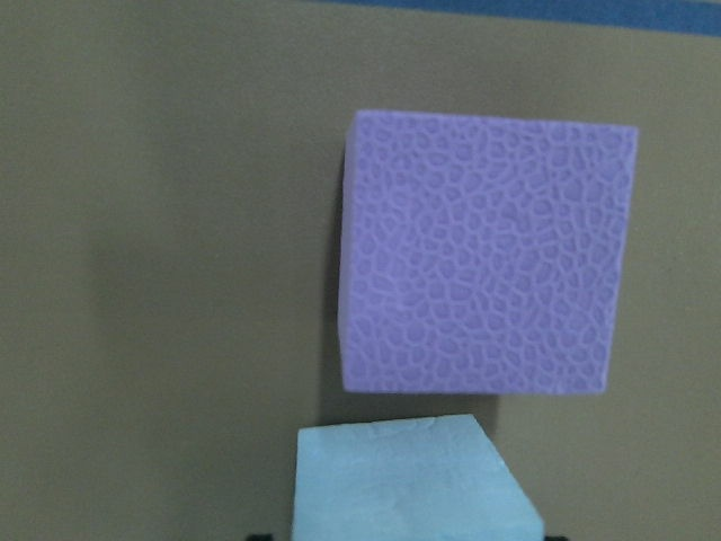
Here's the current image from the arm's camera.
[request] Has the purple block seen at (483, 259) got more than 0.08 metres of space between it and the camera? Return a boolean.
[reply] True
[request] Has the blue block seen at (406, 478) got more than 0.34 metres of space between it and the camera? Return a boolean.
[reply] False
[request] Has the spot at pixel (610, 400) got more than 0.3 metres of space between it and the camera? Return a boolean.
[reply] False
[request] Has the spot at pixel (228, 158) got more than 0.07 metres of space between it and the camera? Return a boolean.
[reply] True
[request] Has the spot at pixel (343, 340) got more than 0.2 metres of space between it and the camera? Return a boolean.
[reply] False
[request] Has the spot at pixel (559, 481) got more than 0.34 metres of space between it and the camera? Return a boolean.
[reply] False
